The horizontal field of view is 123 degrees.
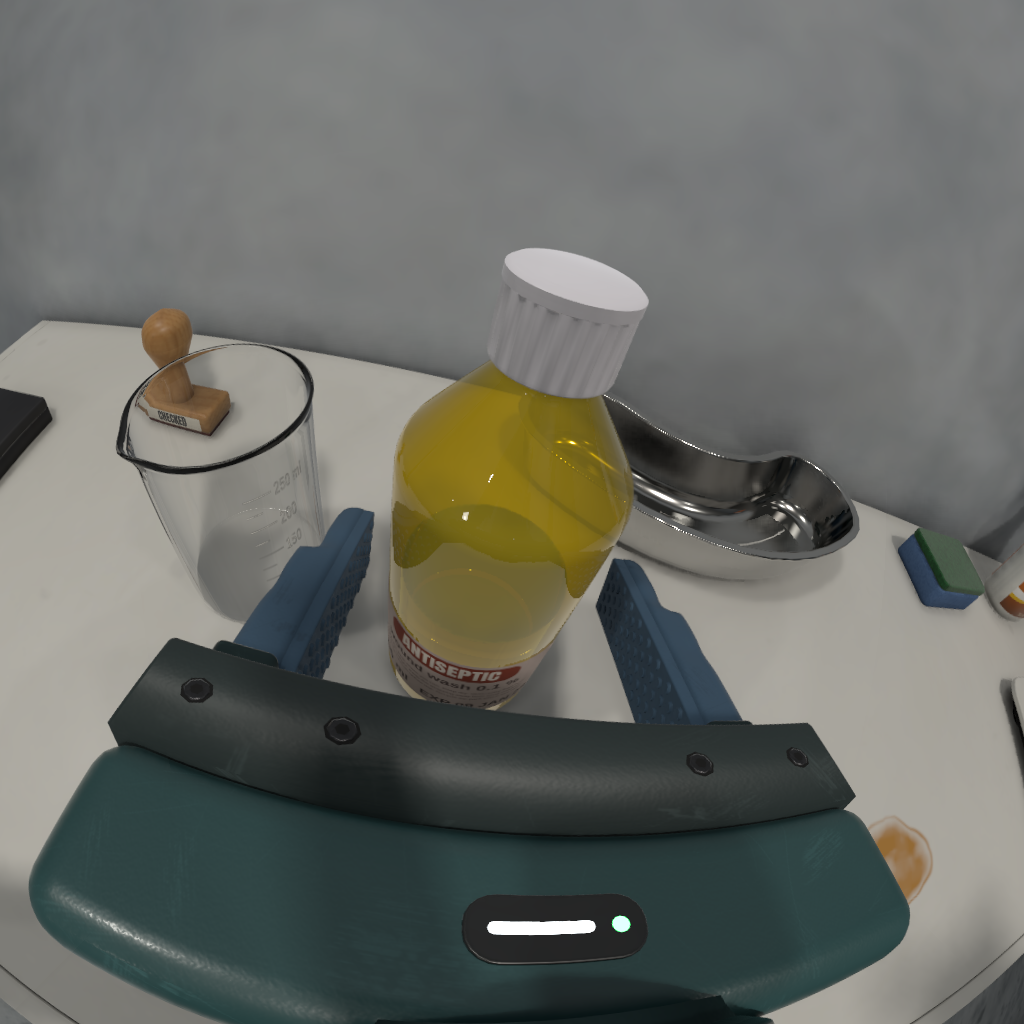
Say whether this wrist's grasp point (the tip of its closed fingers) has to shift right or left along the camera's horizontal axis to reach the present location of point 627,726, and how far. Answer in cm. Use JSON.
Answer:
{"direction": "right", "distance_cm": 2.4}

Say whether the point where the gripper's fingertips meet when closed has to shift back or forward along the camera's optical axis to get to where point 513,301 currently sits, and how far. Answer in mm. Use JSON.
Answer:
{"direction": "back", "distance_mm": 73}

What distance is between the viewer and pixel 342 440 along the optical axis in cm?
26.9

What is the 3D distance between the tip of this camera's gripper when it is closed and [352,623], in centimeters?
8.4

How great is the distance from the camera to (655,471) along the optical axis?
289mm

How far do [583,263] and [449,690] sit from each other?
13.6cm

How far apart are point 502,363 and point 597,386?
19mm

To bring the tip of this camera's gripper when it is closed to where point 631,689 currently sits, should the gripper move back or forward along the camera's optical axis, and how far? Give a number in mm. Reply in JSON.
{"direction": "back", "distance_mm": 34}

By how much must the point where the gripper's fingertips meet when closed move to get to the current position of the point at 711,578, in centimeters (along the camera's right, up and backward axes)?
(12.4, -2.3, -10.9)

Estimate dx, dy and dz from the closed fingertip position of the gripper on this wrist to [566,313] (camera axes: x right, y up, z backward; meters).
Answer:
(0.016, 0.049, 0.077)

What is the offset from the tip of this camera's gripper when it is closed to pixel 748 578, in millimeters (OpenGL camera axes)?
(146, -23, -104)

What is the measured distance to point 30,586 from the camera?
153mm

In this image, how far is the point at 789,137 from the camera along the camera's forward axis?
17.9 cm

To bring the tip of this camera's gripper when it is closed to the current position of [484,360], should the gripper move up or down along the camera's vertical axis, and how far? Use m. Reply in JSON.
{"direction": "up", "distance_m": 0.122}

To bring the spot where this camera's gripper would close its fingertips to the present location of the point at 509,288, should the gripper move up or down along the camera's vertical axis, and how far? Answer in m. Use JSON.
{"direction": "up", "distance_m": 0.057}

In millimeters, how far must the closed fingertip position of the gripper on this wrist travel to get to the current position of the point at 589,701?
90

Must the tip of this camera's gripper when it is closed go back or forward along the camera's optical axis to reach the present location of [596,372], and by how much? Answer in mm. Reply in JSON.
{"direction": "back", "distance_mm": 66}

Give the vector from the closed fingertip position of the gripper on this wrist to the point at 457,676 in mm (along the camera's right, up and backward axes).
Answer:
(-11, -36, 7)

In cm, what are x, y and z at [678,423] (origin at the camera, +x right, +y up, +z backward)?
(12.6, 6.7, -34.1)
